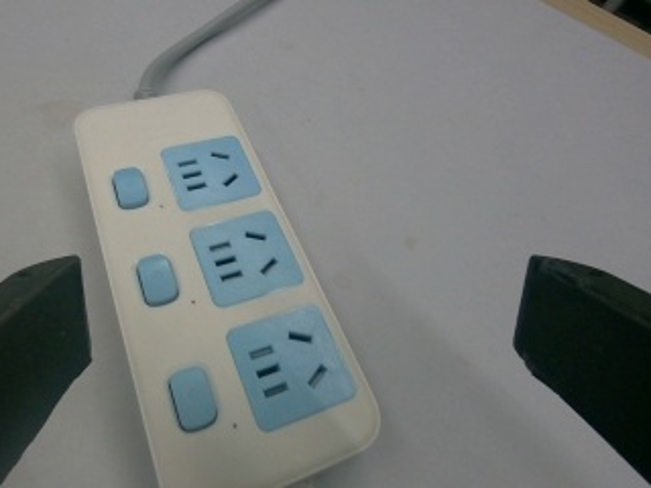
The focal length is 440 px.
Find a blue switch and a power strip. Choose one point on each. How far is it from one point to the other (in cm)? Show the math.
Blue switch: pixel (192, 393), depth ≈ 13.3 cm
Power strip: pixel (257, 401), depth ≈ 13.5 cm
Offset in the image plane ≈ 2.0 cm
Depth offset = 13.5 − 13.3 = 0.2 cm
Total distance = √(offset in the image plane² + depth offset²) = √(2.0² + 0.2²) = 2.0 cm
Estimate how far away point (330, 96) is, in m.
0.257
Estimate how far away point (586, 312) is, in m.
0.074
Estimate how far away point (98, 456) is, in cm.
14.8
